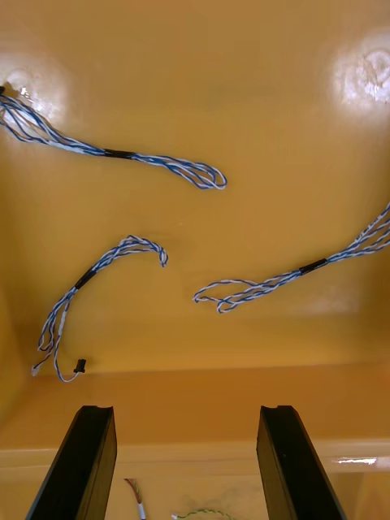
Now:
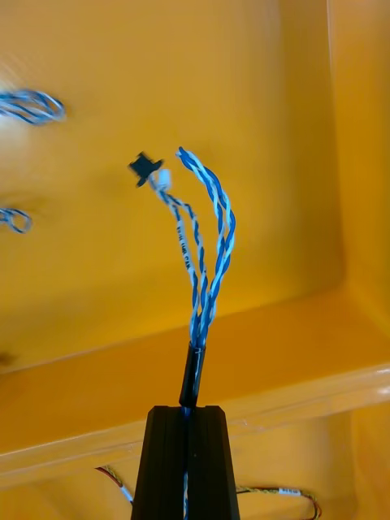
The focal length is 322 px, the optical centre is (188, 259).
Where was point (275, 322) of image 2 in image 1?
[332, 381]
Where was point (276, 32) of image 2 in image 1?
out of view
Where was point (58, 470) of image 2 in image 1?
[136, 471]
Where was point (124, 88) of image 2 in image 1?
[275, 180]
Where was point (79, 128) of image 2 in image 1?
[231, 199]
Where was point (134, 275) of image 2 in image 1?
[228, 317]
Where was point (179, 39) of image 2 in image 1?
[326, 157]
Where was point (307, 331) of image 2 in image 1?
[360, 395]
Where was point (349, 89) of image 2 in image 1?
out of view
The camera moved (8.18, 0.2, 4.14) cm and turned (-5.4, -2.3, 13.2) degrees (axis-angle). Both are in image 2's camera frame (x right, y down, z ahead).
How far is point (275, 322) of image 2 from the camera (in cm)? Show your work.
In image 1: (332, 381)
Lens distortion: small
With the camera's turn undone = (332, 381) rotated by (5.4, 2.3, -13.2) degrees = (364, 313)
Disparity in x = 364 − 275 = 89 px
Pixels from centre = 364 − 188 = 176 px
Depth = (focal length × move right − pixels from centre × move ahead) / disparity = (322 × 8.18 − 176 × 4.14) / 89 = (2633.96 − 728.64) / 89 = 1905.32 / 89 = 21.4 cm
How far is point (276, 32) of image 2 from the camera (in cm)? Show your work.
In image 1: out of view, so can't triangulate
Depth ≈ 15.4 cm
